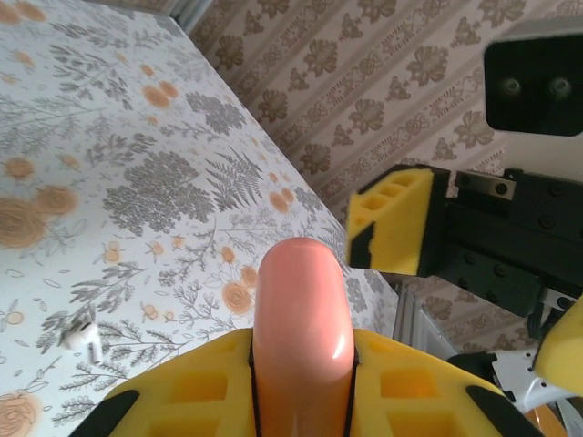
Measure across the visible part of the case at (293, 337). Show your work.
Actual span ≈ 2.0 cm
Opposite edges: (253, 337), (352, 337)
Apparent span = 352 - 253 = 99 px
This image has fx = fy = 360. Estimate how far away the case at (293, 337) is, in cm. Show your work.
Distance = focal length · actual span / apparent span = 360 · 2.0 / 99 = 7.3 cm
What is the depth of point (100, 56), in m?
0.46
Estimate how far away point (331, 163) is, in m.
0.74
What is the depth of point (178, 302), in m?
0.35
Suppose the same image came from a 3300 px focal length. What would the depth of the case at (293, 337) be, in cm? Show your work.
Distance = focal length · actual span / apparent span = 3300 · 2.0 / 99 = 66.7 cm
